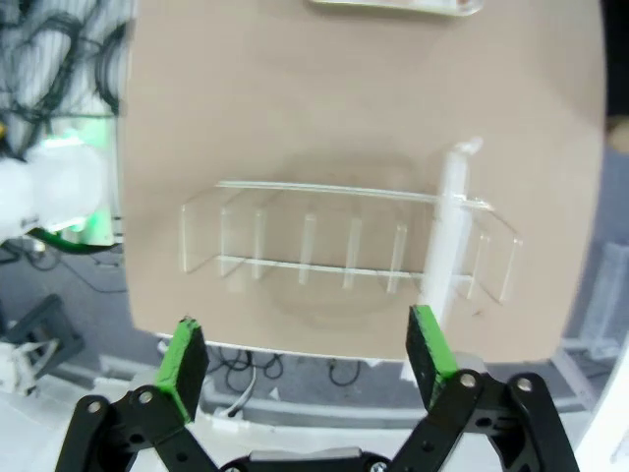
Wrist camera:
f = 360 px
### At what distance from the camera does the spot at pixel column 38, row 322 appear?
1424 mm.

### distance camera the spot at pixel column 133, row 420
83 mm.

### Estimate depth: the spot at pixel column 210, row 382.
1567 mm.

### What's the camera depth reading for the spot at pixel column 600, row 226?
1195 mm.

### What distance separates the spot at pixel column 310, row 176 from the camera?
377 mm.

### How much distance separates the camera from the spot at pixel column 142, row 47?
352 mm.

